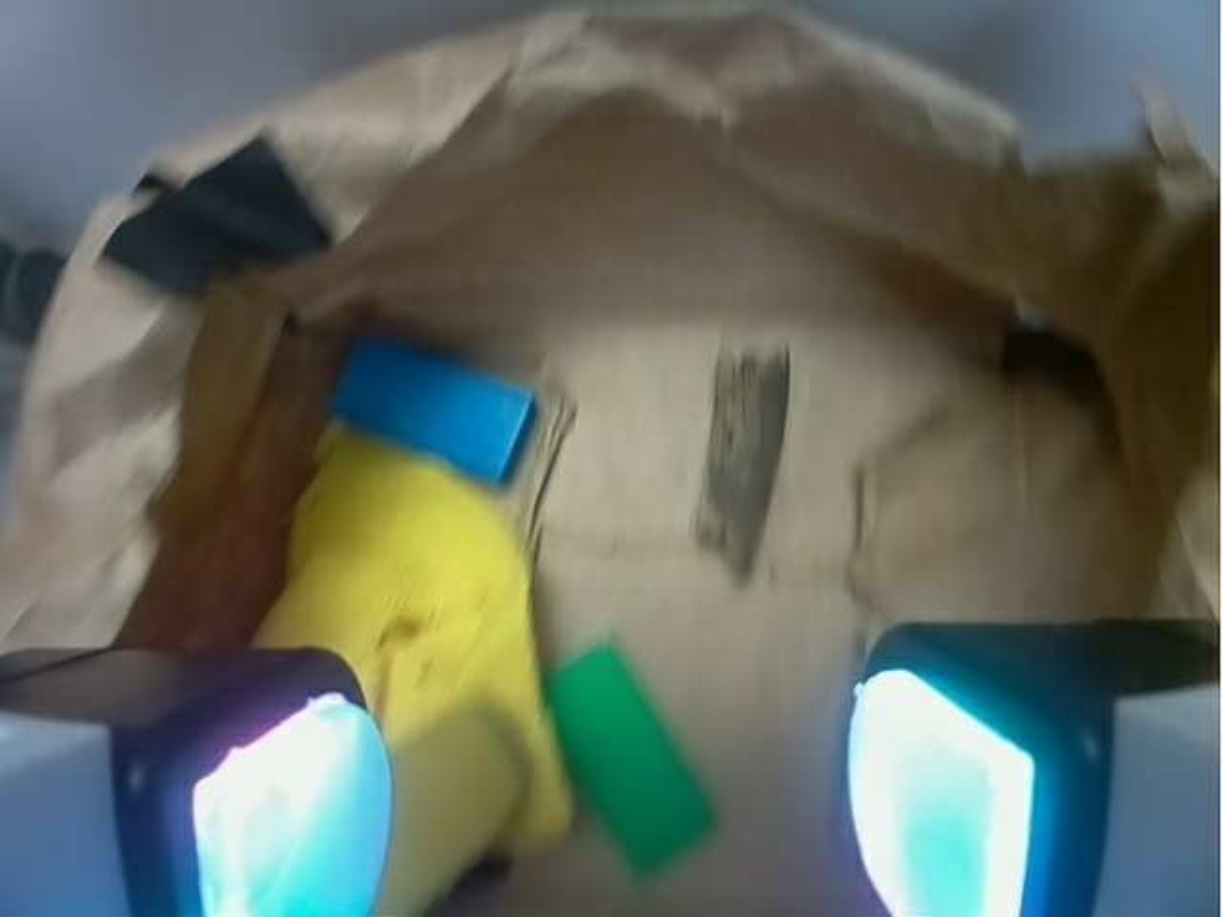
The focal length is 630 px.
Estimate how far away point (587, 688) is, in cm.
18.2
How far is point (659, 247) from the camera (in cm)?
19.6
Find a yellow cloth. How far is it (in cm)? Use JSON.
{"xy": [401, 595], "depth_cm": 18.6}
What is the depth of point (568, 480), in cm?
20.7
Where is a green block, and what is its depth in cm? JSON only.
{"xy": [631, 759], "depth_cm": 17.8}
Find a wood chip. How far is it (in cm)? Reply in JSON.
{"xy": [747, 455], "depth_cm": 19.2}
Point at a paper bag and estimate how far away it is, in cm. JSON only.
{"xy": [764, 113], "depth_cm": 13.6}
